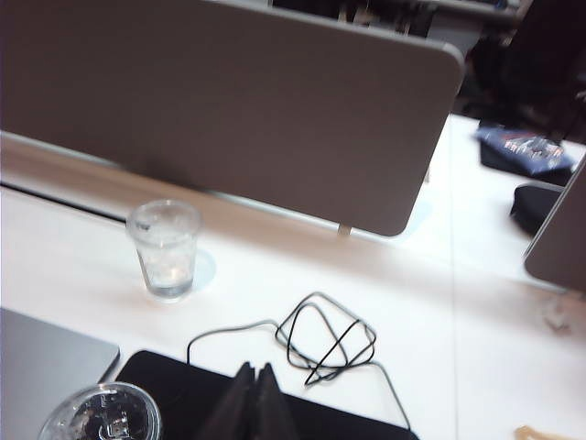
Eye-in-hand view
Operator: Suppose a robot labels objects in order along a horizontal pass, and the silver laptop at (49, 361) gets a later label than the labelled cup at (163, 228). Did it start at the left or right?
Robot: right
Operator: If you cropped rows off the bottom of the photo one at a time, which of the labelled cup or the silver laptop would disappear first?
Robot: the silver laptop
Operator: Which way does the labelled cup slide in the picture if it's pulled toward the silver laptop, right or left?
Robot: left
